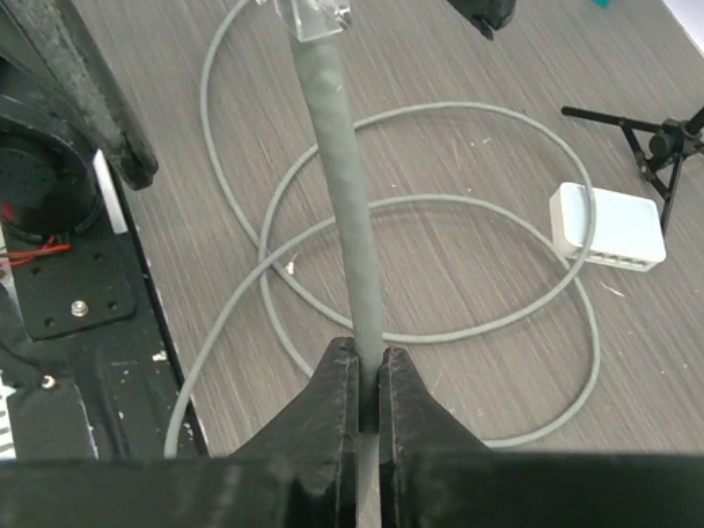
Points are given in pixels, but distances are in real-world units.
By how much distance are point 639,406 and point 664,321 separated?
3.66 inches

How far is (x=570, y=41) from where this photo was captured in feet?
2.214

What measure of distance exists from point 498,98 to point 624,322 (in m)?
0.261

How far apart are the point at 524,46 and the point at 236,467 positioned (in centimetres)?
69.9

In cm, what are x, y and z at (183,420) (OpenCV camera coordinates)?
(-11.2, 10.5, 39.5)

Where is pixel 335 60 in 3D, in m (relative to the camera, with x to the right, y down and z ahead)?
(-0.002, -0.029, 0.086)

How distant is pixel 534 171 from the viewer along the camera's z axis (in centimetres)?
56.8

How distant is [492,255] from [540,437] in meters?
0.161

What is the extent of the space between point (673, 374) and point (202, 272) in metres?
0.405

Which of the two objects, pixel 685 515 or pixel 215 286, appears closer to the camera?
pixel 685 515

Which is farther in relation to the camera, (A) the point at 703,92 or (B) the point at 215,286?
(A) the point at 703,92

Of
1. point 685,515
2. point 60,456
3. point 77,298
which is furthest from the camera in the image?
point 77,298

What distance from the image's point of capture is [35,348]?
1.288 feet

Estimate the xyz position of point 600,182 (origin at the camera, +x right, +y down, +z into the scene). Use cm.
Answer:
(25.2, -8.3, 58.1)

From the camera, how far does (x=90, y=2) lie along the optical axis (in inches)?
21.67

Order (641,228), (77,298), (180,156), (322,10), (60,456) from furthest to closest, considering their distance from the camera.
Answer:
1. (641,228)
2. (180,156)
3. (77,298)
4. (60,456)
5. (322,10)

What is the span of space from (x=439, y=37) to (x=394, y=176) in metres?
0.200

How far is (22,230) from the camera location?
0.412 meters

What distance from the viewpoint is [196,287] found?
44.1 centimetres

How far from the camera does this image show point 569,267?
52.1 cm

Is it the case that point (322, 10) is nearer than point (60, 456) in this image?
Yes

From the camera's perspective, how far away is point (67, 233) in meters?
0.422

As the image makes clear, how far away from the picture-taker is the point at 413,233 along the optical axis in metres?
0.504
